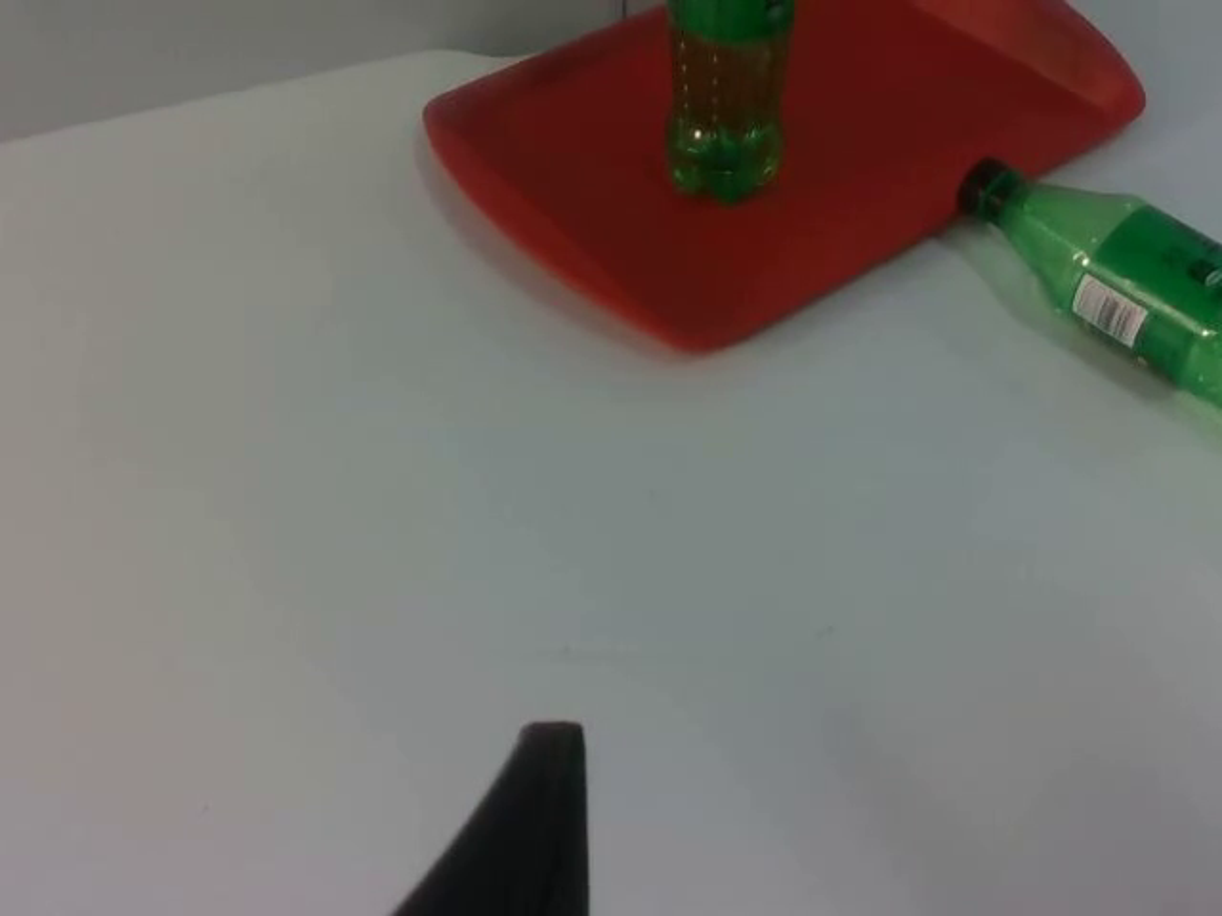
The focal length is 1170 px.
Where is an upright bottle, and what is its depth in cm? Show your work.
Position in the image: (724, 115)
Edge pixels: (673, 102), (779, 102)
Size in the image = 779 − 673 = 106 px
Actual size ≈ 5.5 cm
Depth = focal length × actual size / size in the image = 1170 × 5.5 / 106 = 60.7 cm
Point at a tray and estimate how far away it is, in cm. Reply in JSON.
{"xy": [575, 155], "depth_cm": 66.3}
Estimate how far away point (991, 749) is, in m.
0.431
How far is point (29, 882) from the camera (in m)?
0.401
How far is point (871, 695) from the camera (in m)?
0.445
